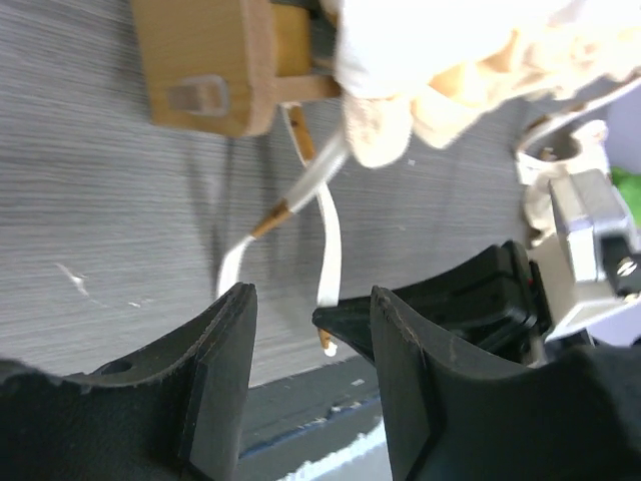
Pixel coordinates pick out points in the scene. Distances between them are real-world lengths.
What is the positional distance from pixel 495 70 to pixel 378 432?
39.3 cm

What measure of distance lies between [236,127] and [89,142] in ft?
0.34

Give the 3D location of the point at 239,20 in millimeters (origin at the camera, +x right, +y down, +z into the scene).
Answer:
(-26, -70, 122)

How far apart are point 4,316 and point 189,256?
9.6cm

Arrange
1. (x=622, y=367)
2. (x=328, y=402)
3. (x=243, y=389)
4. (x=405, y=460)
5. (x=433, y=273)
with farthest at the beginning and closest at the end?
(x=433, y=273), (x=328, y=402), (x=243, y=389), (x=405, y=460), (x=622, y=367)

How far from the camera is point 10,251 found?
186 millimetres

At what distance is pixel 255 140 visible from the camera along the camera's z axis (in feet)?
0.83

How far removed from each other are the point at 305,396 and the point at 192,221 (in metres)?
0.20

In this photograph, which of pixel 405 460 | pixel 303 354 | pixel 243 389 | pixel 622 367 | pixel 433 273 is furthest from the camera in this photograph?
pixel 433 273

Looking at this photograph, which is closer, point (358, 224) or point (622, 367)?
point (622, 367)

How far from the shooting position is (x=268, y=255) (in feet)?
0.93

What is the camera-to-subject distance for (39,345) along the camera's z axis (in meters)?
0.20

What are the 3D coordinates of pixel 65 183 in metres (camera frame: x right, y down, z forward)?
(-0.127, -0.029, 0.193)

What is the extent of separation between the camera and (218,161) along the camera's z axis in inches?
9.52

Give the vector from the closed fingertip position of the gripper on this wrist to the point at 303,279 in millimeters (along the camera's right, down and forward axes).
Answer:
(-11, 11, 163)

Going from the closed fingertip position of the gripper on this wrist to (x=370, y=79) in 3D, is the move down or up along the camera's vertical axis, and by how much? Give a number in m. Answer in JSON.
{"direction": "up", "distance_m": 0.075}

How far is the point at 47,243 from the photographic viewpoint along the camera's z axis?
0.20 meters

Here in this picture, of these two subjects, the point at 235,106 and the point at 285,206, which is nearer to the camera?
the point at 235,106

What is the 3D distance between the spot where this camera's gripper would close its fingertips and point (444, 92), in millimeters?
107

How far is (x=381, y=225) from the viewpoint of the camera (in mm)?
357

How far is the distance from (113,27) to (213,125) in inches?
3.59

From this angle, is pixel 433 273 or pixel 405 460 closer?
pixel 405 460

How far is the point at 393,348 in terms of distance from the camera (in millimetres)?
103

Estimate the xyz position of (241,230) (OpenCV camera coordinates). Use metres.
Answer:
(-0.054, -0.008, 0.265)

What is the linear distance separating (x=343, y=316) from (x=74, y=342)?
0.15 meters

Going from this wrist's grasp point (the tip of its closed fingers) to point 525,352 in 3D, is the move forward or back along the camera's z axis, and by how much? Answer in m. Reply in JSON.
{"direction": "forward", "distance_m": 0.043}

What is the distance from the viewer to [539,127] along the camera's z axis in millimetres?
454
